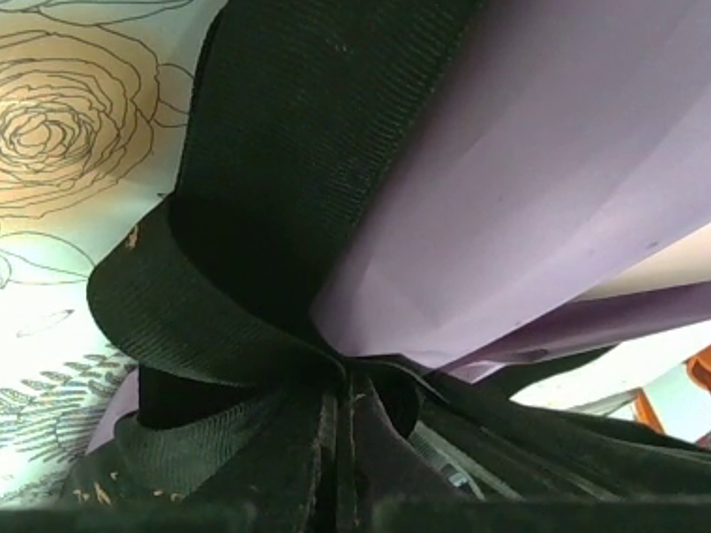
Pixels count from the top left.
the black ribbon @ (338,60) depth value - 10.3 centimeters.
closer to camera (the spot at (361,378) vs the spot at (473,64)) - The spot at (473,64).
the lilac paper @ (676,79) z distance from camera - 8.9 centimeters.
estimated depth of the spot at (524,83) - 9.9 centimeters.
